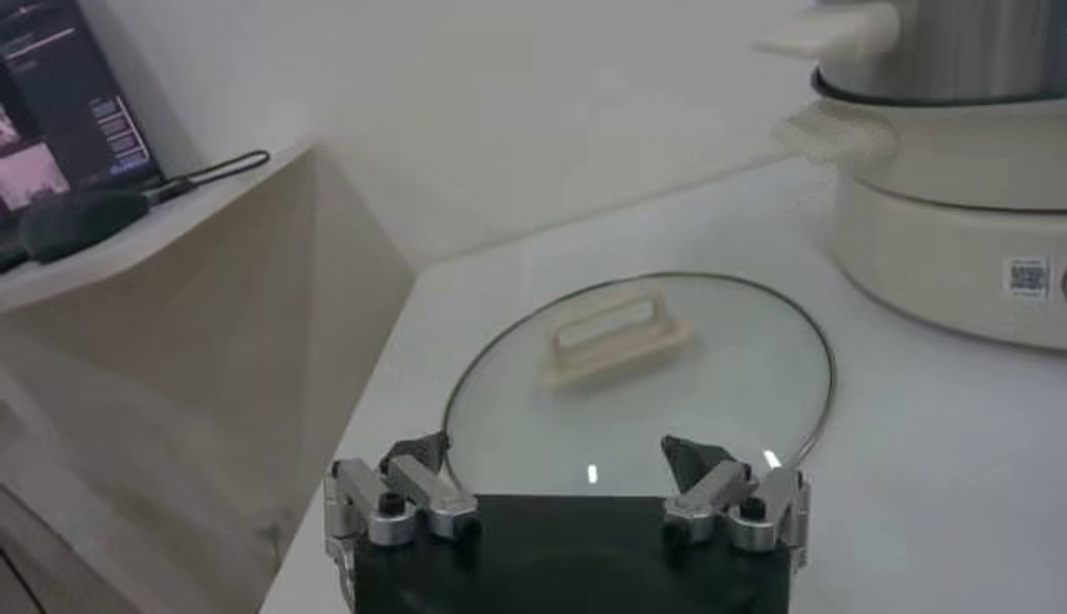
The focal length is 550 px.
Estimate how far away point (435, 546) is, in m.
0.144
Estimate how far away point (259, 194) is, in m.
0.693
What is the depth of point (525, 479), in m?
0.355
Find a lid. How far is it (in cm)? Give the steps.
Location: (684, 354)
Opposite edges: (459, 384), (834, 384)
Span in the image = 834 - 459 = 375 px
Actual span ≈ 27.8 cm
Distance = focal length × actual span / span in the image = 550 × 27.8 / 375 = 40.8 cm
